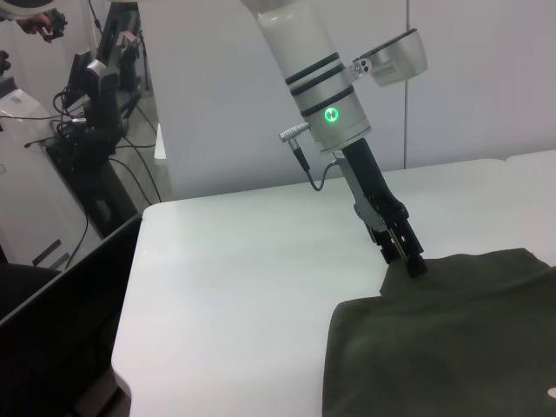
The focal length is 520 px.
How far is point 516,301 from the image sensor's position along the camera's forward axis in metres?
0.514

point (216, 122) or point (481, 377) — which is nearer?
point (481, 377)

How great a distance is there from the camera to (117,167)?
2.092m

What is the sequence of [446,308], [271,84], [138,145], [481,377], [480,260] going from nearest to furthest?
[481,377] → [446,308] → [480,260] → [271,84] → [138,145]

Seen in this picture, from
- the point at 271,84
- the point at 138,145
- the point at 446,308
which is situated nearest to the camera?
the point at 446,308

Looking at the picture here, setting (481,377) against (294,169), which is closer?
(481,377)

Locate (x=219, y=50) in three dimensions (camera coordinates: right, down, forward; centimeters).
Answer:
(-9.5, -23.9, 79.3)

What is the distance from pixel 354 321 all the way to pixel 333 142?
182 mm

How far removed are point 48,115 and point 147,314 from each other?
155.9 centimetres

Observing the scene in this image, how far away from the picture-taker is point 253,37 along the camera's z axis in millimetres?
789

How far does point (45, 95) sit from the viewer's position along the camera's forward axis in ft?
7.659

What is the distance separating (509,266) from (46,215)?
1.652 meters

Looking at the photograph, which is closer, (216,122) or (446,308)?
(446,308)

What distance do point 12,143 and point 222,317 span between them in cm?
146.6

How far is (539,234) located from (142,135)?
1.897m

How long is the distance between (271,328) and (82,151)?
1415 mm

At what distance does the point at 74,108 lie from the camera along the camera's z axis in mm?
1739

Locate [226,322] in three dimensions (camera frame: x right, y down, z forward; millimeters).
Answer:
(-58, 116, 542)

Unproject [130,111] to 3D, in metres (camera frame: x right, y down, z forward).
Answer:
(-0.604, -0.392, 2.102)

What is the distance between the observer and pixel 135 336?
536 millimetres

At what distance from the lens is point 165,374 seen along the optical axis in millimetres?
480

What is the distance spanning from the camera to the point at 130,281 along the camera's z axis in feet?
2.087

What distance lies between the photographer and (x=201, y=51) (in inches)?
31.16
